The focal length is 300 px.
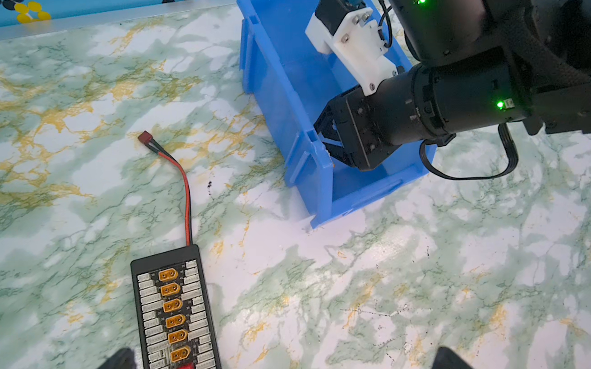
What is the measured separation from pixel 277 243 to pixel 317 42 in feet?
0.675

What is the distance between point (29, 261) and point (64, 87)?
19.7 centimetres

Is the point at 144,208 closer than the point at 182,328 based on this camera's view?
No

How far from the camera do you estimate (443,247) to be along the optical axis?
410mm

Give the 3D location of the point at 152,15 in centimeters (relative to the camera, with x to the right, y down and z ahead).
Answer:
(-20.5, -22.4, 42.4)

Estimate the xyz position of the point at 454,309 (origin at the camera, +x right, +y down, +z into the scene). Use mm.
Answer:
(194, 146, 384)

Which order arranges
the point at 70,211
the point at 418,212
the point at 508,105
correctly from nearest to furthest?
the point at 508,105, the point at 70,211, the point at 418,212

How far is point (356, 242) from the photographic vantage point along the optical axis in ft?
1.256

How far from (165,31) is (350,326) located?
0.434 metres

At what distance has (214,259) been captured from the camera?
13.07 inches

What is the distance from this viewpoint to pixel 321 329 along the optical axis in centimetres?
33.6

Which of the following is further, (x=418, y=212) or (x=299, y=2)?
(x=418, y=212)

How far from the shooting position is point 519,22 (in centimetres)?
16.9

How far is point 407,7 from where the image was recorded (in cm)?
18.8

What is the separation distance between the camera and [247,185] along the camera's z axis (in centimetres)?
37.2

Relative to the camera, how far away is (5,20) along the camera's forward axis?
0.376m

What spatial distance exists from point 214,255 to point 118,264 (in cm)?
10.0

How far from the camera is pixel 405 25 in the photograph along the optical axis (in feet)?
0.653

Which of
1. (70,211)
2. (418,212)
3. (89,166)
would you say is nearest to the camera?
(70,211)

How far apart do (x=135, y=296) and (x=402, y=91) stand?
30.0 cm

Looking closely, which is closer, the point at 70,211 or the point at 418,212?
the point at 70,211

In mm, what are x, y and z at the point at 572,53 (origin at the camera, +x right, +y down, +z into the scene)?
(155, -68, 183)

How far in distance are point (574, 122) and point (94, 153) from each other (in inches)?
16.38
